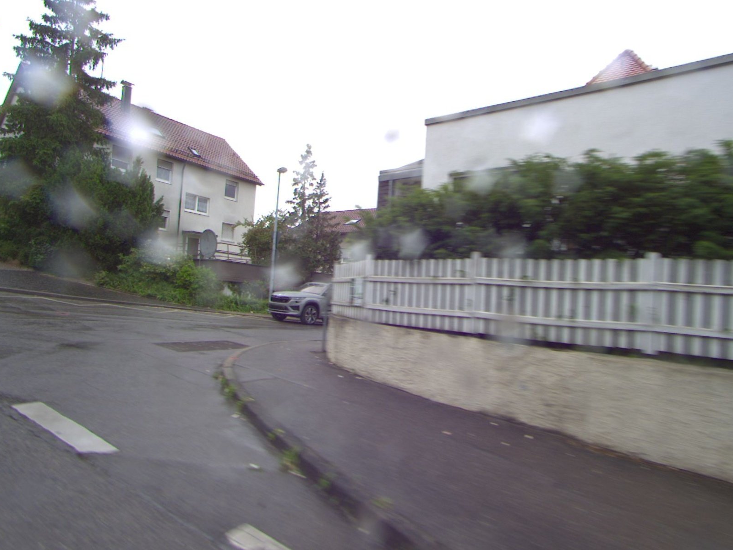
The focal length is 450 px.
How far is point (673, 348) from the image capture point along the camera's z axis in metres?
4.27

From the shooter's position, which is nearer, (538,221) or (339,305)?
(538,221)

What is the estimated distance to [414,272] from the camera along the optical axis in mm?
6031

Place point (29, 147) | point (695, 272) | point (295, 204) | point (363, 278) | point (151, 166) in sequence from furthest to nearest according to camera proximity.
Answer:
point (151, 166) → point (295, 204) → point (29, 147) → point (363, 278) → point (695, 272)

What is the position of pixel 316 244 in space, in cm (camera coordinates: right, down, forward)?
(-241, -139, 2221)

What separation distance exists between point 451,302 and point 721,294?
2693mm

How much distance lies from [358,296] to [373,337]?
30.9 inches

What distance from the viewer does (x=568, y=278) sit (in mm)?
4705

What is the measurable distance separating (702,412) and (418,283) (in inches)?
127

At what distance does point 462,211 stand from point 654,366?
2.78 m

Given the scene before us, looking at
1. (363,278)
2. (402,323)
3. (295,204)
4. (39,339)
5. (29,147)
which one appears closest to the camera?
(402,323)

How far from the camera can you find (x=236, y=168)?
3568 cm

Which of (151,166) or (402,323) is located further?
(151,166)

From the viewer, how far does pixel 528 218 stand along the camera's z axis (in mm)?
5035

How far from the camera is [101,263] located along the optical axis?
18.0m

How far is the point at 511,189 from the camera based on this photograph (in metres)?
5.13

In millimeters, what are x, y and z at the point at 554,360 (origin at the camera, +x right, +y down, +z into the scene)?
(1979, 868, 4643)

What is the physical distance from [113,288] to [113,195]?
3.47 metres

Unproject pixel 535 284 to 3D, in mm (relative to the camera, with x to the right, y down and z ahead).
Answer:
(1855, 99, 4872)

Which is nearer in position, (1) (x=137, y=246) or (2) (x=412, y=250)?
(2) (x=412, y=250)

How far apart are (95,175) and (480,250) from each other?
17132mm

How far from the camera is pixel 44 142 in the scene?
18250 mm

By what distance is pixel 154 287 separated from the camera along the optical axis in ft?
56.0
